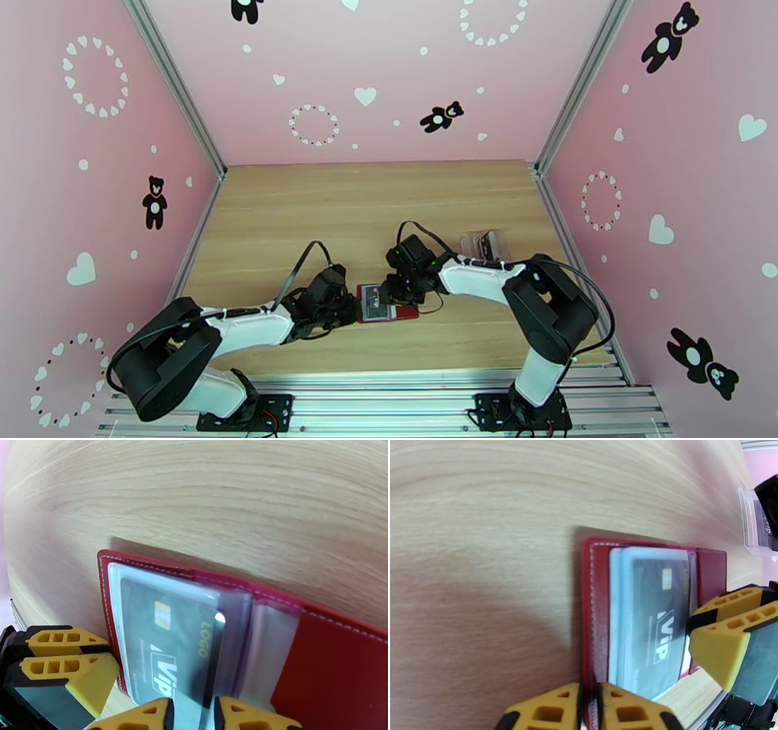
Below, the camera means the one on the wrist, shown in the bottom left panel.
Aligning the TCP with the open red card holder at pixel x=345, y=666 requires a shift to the right.
